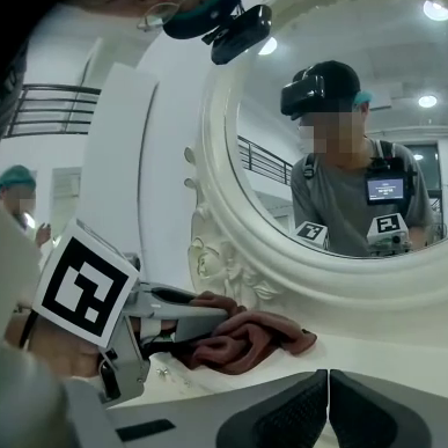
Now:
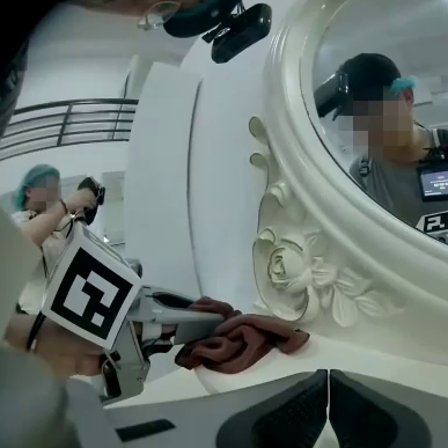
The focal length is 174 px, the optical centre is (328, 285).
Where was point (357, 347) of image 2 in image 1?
hidden
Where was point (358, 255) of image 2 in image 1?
[247, 257]
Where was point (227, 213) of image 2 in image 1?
[171, 220]
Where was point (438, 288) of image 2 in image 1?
[290, 277]
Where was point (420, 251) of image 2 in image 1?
[278, 254]
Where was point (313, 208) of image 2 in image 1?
[222, 225]
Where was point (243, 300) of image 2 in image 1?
hidden
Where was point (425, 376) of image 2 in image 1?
hidden
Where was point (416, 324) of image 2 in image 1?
[289, 303]
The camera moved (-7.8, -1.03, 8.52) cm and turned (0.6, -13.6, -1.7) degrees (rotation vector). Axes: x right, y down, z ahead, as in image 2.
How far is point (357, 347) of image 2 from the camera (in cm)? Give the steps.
In image 1: hidden, so can't triangulate
Estimated depth ≈ 19.2 cm
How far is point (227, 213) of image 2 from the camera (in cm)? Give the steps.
In image 1: (171, 220)
Lens distortion: too large to triangulate
Estimated depth ≈ 37.6 cm
